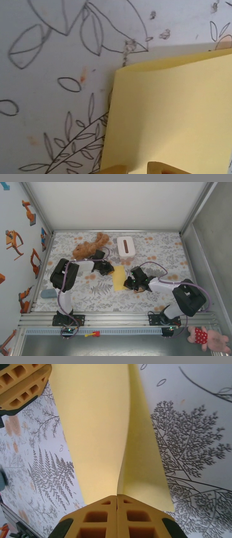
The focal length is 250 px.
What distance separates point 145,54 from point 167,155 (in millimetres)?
53

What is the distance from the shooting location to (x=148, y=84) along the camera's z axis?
81 millimetres

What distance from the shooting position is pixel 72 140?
0.238 feet

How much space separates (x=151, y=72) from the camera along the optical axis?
80 millimetres

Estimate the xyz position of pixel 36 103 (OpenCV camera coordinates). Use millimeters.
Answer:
(-19, 4, 61)

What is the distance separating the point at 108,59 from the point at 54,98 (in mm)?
18

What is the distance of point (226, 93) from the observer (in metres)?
0.121

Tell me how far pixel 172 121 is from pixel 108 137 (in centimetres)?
3.2

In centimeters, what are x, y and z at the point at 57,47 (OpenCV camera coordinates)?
(-1.3, -0.9, 5.8)

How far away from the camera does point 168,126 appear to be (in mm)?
99

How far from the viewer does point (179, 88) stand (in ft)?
0.303

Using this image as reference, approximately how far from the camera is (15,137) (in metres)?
0.061

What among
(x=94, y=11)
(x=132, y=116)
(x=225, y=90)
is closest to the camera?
(x=94, y=11)

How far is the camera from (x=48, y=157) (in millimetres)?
70

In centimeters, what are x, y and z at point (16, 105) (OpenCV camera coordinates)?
(-2.2, 0.4, 5.8)

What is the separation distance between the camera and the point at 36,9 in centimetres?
5.2

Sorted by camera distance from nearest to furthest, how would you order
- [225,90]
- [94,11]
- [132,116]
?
[94,11], [132,116], [225,90]

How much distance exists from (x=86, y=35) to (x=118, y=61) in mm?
14

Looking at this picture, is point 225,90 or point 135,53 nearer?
point 135,53

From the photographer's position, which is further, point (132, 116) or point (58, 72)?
point (132, 116)

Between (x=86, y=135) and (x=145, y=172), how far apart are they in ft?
0.131

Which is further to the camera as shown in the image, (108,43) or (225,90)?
(225,90)
